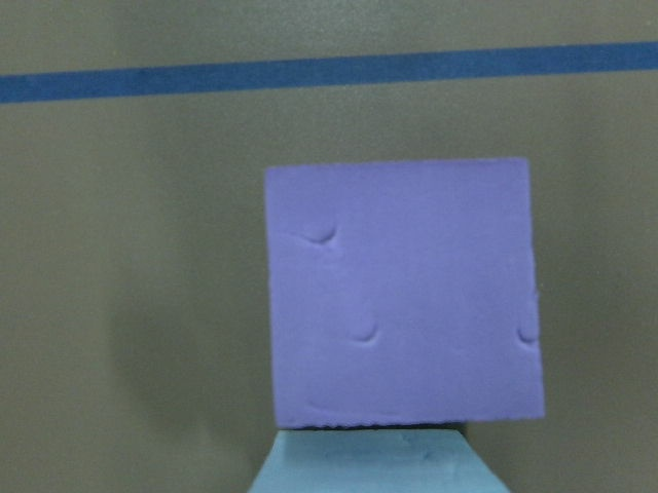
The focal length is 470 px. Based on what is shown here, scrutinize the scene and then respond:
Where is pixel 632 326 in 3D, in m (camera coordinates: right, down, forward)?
(0.107, 0.029, 0.166)

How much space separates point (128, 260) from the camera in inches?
6.60

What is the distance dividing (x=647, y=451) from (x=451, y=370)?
0.112 meters

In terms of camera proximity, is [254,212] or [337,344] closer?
[337,344]

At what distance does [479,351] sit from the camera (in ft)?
0.348

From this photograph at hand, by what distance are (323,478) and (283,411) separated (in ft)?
0.094

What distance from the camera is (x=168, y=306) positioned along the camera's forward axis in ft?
0.549

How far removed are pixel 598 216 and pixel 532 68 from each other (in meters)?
0.057

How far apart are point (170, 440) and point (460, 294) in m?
0.119

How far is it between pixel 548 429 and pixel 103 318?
0.161m

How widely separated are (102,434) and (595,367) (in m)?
0.175

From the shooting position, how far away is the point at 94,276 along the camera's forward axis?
0.168m

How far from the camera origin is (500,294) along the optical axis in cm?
10.7

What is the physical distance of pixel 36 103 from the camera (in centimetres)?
16.9

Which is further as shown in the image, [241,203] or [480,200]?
[241,203]

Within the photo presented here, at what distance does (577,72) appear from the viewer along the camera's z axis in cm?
16.8

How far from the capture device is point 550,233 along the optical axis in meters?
0.167

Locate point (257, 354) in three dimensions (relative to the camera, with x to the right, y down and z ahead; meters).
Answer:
(-0.025, 0.039, 0.167)

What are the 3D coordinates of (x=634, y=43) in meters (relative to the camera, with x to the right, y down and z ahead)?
(0.109, -0.072, 0.168)

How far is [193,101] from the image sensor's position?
6.62 inches
